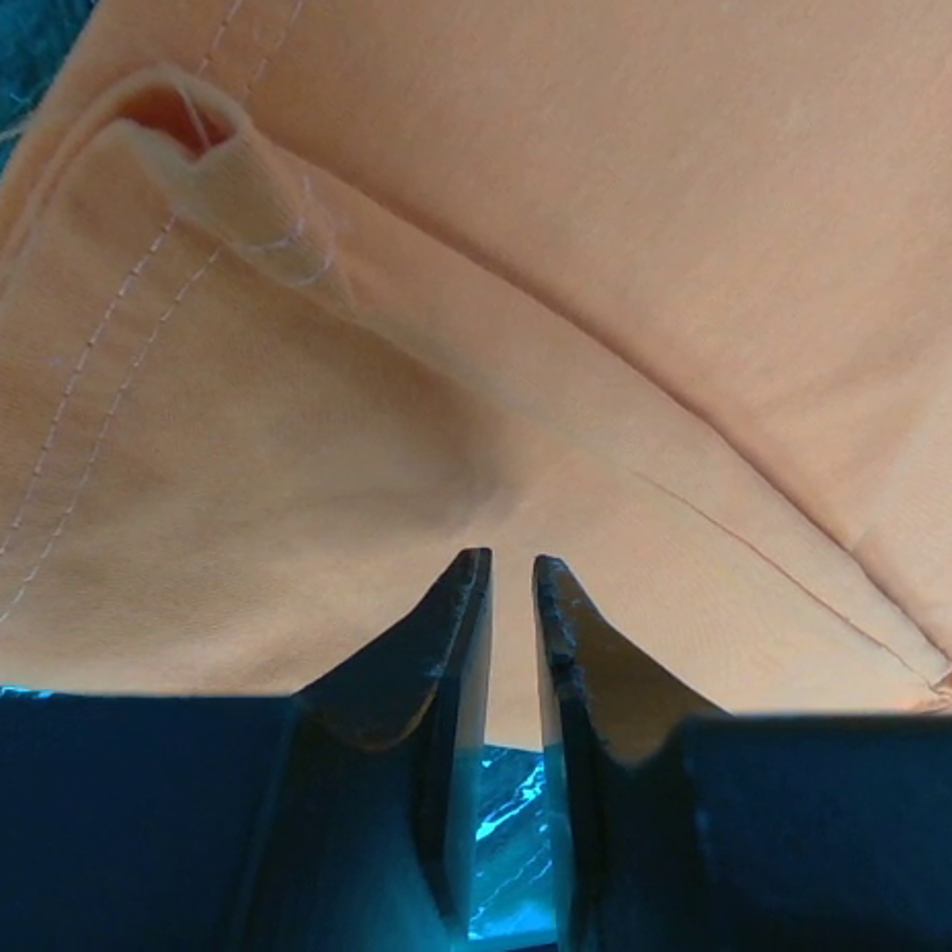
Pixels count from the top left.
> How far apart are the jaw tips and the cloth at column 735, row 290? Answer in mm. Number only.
67
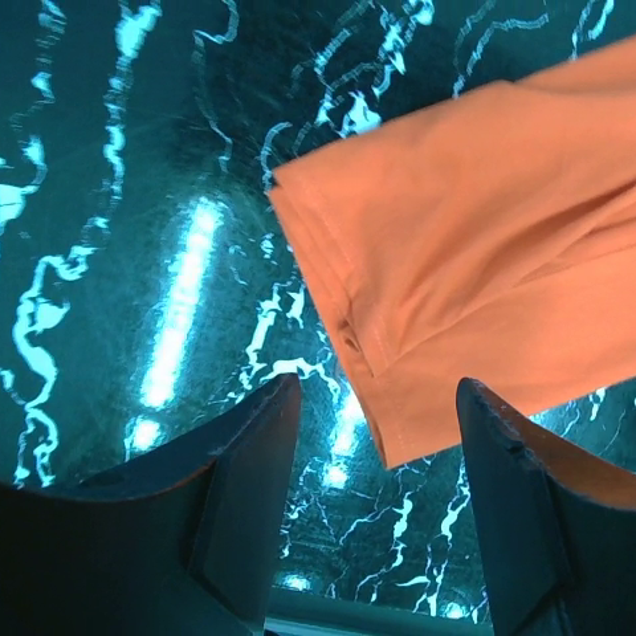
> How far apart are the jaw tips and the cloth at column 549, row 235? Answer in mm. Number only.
198
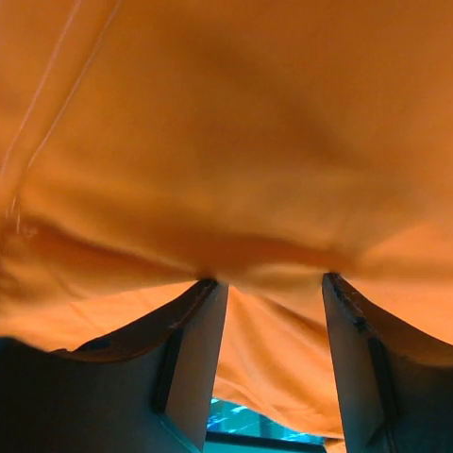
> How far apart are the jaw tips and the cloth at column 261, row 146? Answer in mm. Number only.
65
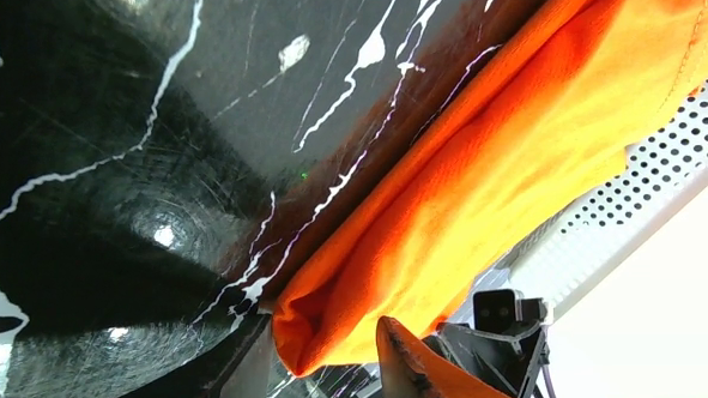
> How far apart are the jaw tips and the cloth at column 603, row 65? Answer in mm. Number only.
121
